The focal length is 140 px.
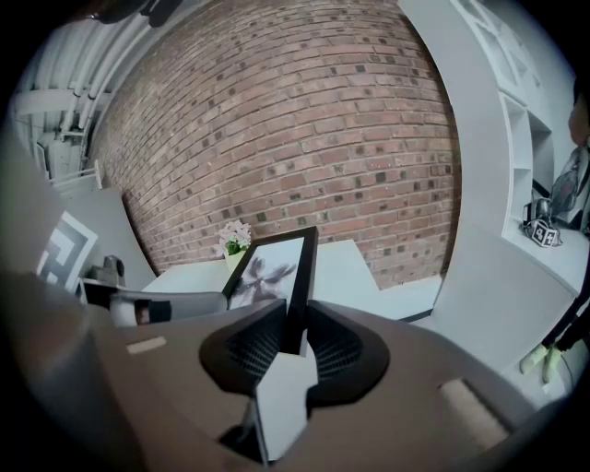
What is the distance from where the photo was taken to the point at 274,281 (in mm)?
141

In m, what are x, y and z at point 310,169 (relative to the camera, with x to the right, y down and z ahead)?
(0.048, -0.249, 0.513)

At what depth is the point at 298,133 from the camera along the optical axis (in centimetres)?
46.1

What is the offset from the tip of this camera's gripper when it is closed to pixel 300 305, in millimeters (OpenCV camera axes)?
(10, 11, 8)

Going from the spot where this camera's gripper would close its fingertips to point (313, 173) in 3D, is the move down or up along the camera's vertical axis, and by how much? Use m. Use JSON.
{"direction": "up", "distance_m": 0.284}

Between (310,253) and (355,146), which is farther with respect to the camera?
(355,146)

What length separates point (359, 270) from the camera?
14.86 inches

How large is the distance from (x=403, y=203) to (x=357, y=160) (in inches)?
10.74

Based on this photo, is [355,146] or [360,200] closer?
[355,146]

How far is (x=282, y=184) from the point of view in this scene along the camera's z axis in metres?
0.546

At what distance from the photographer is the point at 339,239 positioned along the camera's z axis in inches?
23.93

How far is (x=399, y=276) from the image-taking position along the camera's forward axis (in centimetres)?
64.9

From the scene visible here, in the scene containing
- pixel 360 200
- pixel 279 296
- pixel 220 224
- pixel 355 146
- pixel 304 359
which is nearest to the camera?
pixel 279 296

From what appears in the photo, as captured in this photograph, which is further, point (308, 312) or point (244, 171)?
point (244, 171)

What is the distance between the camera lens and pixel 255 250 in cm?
19.0

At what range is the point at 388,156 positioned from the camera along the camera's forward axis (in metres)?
0.450

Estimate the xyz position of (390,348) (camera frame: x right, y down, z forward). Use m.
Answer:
(0.039, 0.049, 0.042)

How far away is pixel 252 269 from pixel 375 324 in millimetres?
139

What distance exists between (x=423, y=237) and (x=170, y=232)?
57.90 inches

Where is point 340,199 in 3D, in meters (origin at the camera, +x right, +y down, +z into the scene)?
(0.173, -0.136, 0.542)

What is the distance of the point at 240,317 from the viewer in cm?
7.2

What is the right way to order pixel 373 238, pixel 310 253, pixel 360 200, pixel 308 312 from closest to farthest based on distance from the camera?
pixel 308 312 < pixel 310 253 < pixel 360 200 < pixel 373 238

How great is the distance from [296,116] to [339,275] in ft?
1.894

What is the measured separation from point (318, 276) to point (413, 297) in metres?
0.758

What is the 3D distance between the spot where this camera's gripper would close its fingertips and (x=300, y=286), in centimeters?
2.3

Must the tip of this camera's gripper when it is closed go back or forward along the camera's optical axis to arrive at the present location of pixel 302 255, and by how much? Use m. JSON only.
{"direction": "forward", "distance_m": 0.043}

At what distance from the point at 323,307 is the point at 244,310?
0.056 meters
